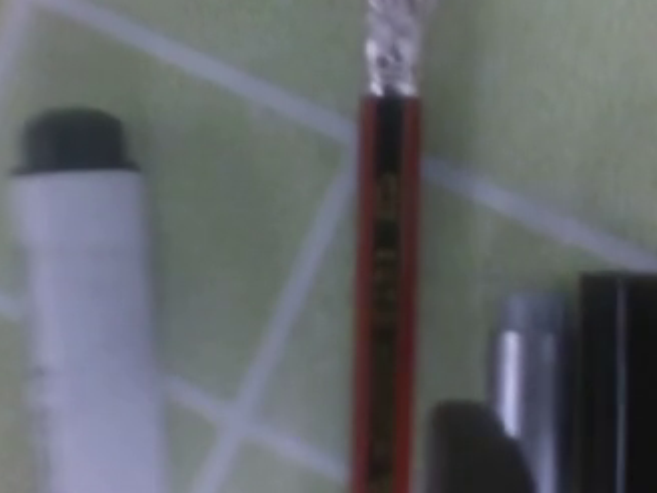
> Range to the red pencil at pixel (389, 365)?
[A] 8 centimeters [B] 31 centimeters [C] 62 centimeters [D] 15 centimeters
D
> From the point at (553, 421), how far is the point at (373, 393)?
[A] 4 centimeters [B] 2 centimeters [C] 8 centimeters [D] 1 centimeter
B
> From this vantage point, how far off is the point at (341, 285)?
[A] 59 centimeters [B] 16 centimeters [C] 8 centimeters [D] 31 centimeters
B
